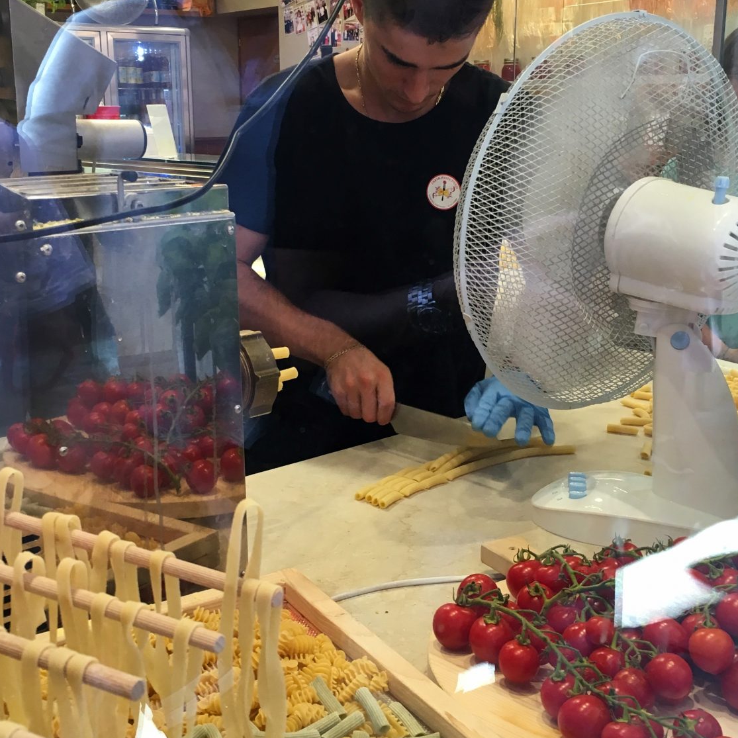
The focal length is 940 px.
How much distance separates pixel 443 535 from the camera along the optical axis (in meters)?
1.13

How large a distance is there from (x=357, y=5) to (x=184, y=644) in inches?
37.8

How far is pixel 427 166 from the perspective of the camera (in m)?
1.46

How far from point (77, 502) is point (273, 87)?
62 cm

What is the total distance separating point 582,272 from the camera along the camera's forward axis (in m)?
1.02

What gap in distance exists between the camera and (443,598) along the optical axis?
1007 mm

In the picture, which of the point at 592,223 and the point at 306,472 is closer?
the point at 592,223

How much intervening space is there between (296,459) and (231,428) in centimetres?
37

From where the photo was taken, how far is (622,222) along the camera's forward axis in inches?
37.8

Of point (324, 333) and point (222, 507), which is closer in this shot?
point (222, 507)

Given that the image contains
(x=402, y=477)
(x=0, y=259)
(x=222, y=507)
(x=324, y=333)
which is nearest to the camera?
(x=0, y=259)

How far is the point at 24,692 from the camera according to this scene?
0.54m

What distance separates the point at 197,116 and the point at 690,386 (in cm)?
65

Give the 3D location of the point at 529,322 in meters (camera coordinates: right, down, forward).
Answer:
(0.18, -0.05, 1.04)

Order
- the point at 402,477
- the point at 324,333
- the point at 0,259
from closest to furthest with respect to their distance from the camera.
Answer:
the point at 0,259 → the point at 402,477 → the point at 324,333

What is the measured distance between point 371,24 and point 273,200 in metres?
0.27

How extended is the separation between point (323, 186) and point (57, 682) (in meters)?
0.97

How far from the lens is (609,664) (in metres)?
0.80

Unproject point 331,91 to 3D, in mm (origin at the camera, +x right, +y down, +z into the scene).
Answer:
(-53, -388, 1320)

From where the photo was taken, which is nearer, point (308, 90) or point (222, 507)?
point (222, 507)

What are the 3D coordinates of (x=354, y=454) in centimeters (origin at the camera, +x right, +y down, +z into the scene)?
(-2, 12, 135)

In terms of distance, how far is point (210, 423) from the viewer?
3.16ft

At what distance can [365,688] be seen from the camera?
2.68ft
